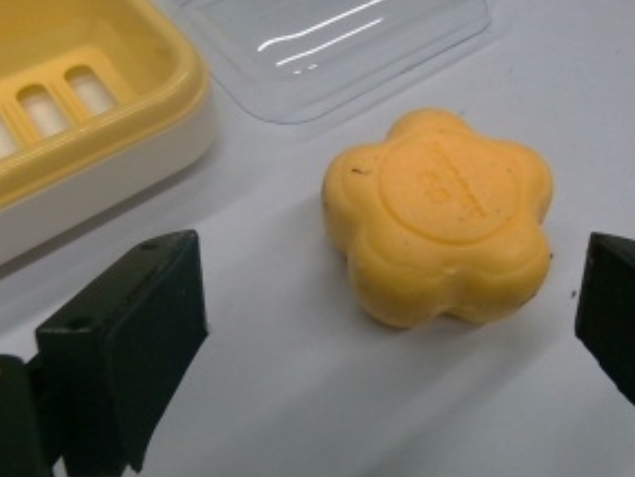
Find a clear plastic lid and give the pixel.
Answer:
[328, 21]

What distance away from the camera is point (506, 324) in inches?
5.50

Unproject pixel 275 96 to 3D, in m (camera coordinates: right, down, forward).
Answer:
(-0.016, -0.055, 0.189)

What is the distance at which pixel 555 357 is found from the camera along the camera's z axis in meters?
0.134

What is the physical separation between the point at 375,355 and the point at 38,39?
0.166 m

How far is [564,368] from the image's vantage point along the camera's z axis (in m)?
0.132

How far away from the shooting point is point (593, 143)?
0.177 m

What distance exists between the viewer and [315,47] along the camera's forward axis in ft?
0.673

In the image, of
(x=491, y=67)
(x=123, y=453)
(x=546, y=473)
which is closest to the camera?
(x=123, y=453)

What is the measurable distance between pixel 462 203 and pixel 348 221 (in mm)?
29

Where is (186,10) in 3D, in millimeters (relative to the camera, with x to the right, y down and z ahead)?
(-59, -103, 218)

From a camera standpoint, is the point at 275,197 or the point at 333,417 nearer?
the point at 333,417

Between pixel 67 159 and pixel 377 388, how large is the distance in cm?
10.3

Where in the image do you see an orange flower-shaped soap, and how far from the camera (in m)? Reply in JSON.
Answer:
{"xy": [442, 217], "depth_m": 0.119}

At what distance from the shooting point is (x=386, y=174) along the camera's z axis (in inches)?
4.93

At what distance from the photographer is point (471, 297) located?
0.119m

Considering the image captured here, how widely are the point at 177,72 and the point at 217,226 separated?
4.8 cm

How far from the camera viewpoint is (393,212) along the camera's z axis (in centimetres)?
12.0

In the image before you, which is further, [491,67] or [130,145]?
[491,67]
